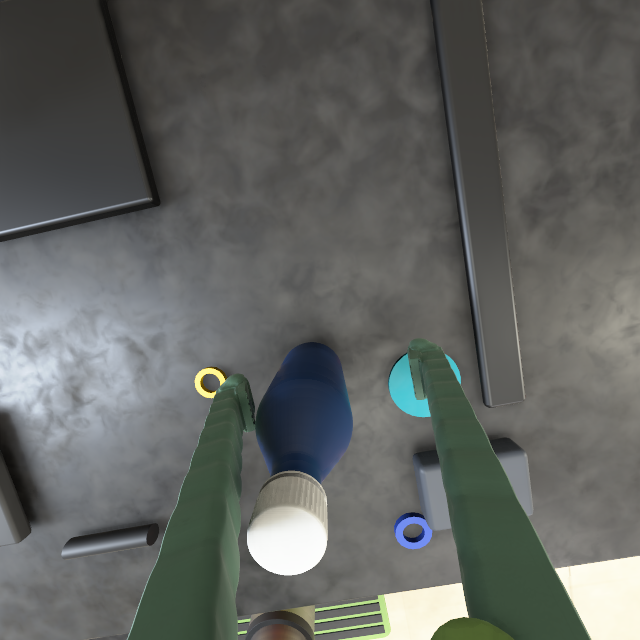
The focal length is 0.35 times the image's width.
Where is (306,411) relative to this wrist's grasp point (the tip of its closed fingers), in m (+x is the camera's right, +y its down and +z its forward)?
(-0.017, 0.007, -0.066)

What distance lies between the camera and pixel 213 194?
29.7cm

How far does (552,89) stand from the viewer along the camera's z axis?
0.909 ft

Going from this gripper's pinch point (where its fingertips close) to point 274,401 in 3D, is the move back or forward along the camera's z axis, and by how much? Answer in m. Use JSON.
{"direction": "back", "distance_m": 0.052}

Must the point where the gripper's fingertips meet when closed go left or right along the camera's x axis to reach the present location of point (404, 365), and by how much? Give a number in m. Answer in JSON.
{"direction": "right", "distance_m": 0.097}

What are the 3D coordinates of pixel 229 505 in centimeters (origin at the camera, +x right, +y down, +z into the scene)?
(-3.5, 7.2, 9.7)

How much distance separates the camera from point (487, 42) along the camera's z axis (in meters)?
0.272

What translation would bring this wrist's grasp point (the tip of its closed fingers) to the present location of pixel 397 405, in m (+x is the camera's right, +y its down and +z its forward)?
(0.091, 0.057, 0.093)

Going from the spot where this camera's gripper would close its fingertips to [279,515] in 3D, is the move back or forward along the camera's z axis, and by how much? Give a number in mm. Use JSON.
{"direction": "back", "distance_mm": 125}

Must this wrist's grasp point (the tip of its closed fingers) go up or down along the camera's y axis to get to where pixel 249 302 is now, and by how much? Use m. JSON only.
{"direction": "up", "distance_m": 0.074}

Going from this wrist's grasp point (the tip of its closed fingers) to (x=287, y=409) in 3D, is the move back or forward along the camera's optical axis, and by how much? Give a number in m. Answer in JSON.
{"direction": "back", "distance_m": 0.063}

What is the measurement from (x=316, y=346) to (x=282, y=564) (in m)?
0.199

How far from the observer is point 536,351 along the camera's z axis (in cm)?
31.4

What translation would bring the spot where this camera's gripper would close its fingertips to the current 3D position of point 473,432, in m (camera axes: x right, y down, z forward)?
(0.049, -0.010, -0.133)

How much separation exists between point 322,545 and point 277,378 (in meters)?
0.120

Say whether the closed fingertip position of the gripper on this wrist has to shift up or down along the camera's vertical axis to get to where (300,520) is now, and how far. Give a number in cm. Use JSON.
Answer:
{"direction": "down", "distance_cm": 3.0}

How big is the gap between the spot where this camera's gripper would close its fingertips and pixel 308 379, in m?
0.045

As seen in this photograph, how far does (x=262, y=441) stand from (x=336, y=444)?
0.048 m

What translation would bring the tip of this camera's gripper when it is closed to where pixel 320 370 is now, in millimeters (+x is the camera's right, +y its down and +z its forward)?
(-8, -10, -17)

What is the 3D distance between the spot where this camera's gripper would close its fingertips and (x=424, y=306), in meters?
0.161
